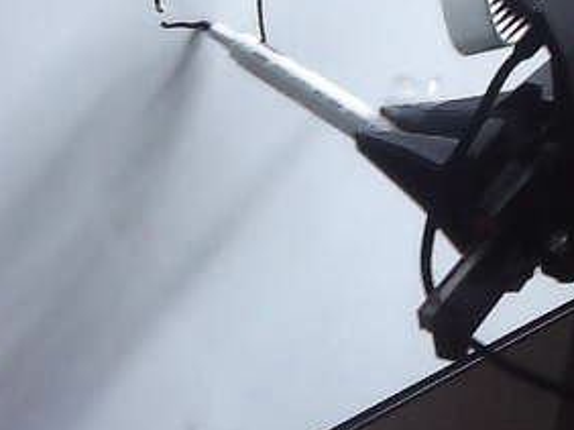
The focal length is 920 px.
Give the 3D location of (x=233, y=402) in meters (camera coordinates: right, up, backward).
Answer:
(-0.032, -0.113, -0.575)

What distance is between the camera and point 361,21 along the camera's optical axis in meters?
0.474

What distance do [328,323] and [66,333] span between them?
0.570ft

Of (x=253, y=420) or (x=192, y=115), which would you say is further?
(x=253, y=420)

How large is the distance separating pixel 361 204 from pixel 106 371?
170 mm

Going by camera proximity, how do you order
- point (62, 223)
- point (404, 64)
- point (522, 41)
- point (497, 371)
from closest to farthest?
1. point (522, 41)
2. point (62, 223)
3. point (404, 64)
4. point (497, 371)

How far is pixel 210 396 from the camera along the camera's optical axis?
0.562 metres

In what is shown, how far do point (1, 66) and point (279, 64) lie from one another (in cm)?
11.9

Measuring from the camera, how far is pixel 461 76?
1.762ft

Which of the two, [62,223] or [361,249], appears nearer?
[62,223]

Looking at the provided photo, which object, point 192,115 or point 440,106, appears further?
point 192,115

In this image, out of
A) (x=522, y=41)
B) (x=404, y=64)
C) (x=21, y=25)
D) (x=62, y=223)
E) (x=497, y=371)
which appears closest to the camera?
(x=522, y=41)

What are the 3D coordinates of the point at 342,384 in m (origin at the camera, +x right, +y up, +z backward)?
(0.038, -0.113, -0.627)

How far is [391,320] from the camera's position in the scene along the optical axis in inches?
24.52

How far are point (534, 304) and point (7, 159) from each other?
0.447 m

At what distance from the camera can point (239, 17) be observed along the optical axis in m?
0.435

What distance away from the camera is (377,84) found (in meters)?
0.504

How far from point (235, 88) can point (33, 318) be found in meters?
0.148

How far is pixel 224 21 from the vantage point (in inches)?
16.98

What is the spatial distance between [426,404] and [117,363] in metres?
1.118

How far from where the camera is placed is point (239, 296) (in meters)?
0.532

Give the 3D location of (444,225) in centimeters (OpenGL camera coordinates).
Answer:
(6.0, -0.4, -34.7)

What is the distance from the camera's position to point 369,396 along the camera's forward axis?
65.0 cm
